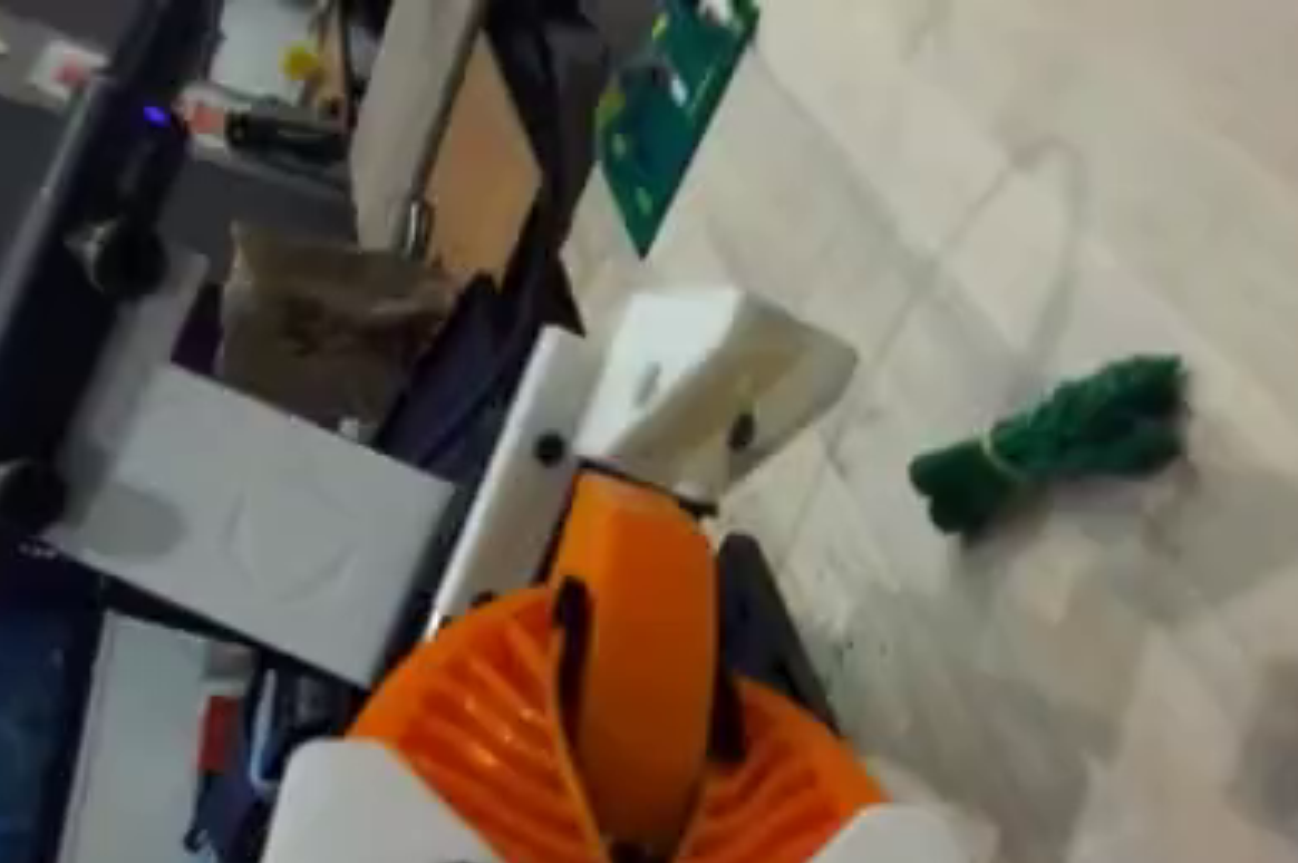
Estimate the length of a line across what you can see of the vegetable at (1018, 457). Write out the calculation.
Physical size ≈ 8.9 cm
Endpoints: (917, 493), (1186, 399)
Size in the image = √((1186 − 917)² + (493 − 399)²) = 285 px
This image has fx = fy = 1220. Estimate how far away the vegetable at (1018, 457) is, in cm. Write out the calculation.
Depth = focal length × physical size / size in the image = 1220 × 8.9 / 285 = 38.1 cm
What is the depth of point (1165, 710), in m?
0.332
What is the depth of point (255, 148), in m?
3.084
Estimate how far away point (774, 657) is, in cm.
51.1
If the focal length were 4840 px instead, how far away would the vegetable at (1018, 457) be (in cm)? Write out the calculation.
Depth = focal length × physical size / size in the image = 4840 × 8.9 / 285 = 151.1 cm
